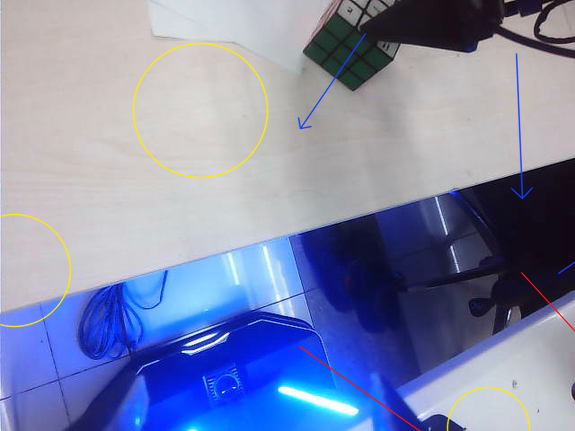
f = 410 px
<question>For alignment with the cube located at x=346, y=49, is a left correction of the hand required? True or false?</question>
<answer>false</answer>
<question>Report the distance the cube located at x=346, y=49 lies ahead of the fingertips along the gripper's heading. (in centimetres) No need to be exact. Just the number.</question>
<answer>29</answer>
